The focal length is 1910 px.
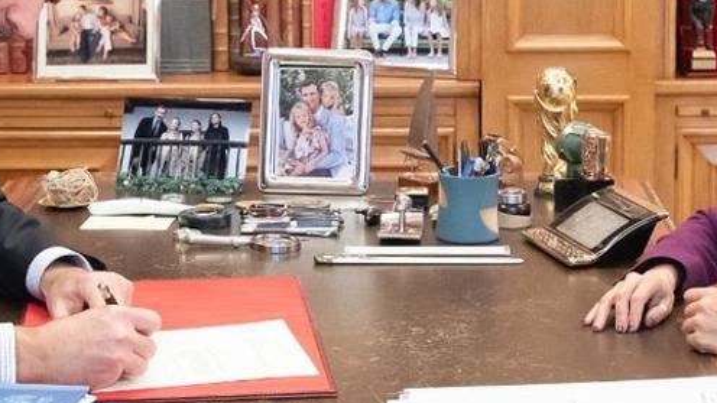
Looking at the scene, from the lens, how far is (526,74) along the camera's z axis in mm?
4513

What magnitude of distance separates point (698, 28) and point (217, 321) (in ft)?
8.57

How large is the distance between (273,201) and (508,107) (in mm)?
1696

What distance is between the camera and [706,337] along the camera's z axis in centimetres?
214

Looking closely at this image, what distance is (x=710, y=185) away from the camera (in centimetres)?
459

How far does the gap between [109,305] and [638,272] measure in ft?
2.13

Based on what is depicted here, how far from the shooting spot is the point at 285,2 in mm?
4656

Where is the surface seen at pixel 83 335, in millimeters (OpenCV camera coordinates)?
(-283, 138, 1971)

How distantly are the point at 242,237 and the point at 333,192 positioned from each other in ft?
1.10

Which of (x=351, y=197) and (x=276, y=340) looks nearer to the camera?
(x=276, y=340)

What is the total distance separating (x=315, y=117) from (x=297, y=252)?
0.44 meters

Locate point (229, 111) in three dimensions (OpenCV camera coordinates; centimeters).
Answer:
(-20, -14, 301)

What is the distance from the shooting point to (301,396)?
1955mm

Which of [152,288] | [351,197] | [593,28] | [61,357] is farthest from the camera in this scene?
[593,28]

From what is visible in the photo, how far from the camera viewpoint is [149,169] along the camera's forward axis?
3014mm

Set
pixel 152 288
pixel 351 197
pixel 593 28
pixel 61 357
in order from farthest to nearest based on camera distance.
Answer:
pixel 593 28 > pixel 351 197 > pixel 152 288 > pixel 61 357

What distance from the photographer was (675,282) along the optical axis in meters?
2.36

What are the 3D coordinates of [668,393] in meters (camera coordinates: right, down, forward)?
(0.28, 0.18, 1.76)

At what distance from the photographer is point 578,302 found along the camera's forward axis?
235cm

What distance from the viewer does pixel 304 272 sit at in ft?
8.21

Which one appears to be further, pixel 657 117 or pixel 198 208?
pixel 657 117

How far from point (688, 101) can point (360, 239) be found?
2046mm

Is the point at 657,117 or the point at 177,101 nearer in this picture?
the point at 177,101
